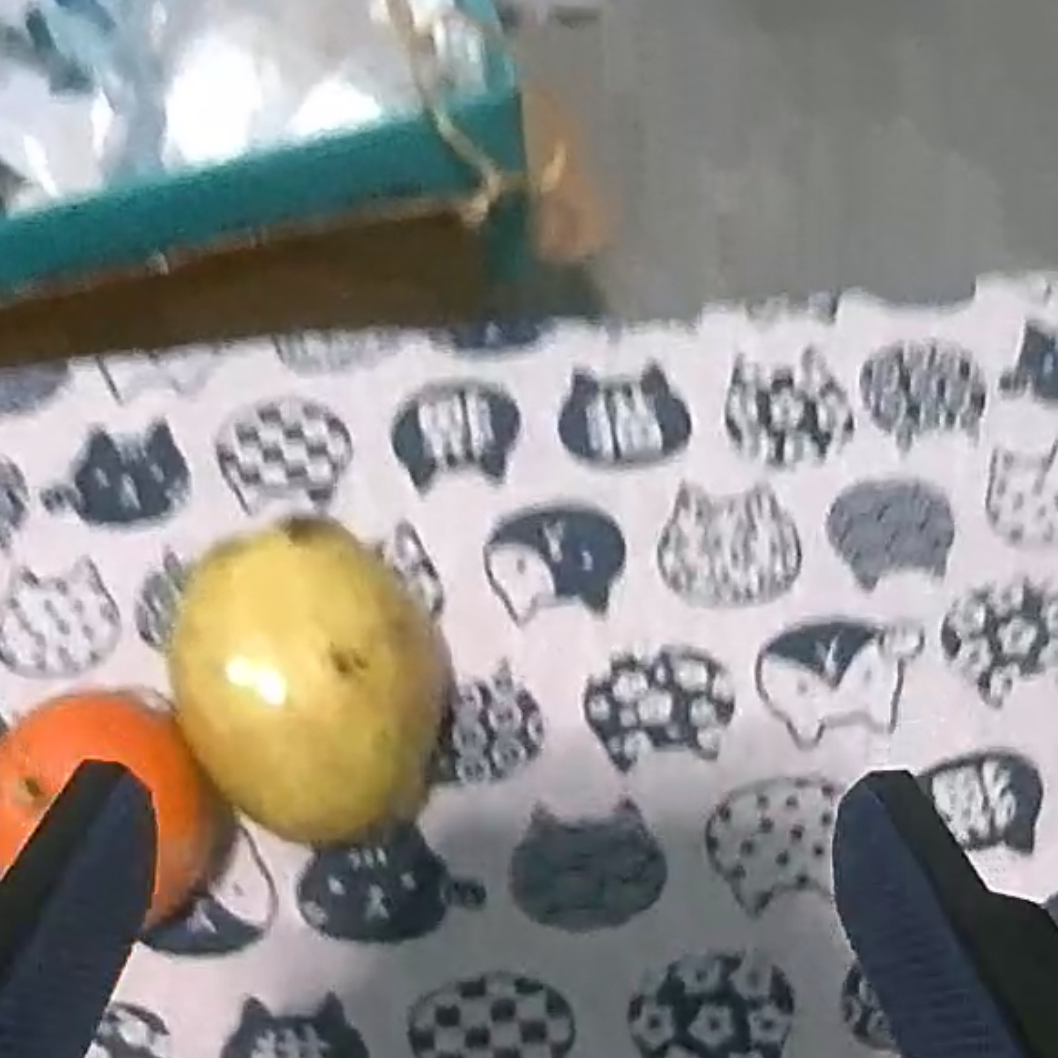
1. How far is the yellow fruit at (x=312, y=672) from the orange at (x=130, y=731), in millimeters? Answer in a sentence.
As the crow flies, the yellow fruit at (x=312, y=672) to the orange at (x=130, y=731) is 50 mm.
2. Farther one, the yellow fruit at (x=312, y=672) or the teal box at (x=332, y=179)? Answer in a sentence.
Of the yellow fruit at (x=312, y=672) and the teal box at (x=332, y=179), the one farther from the camera is the teal box.
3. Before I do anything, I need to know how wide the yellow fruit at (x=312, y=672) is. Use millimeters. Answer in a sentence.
Width-wise, the yellow fruit at (x=312, y=672) comes in at 66 mm.
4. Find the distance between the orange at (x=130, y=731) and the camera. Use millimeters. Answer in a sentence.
Relative to the camera, the orange at (x=130, y=731) sits at a depth of 259 mm.
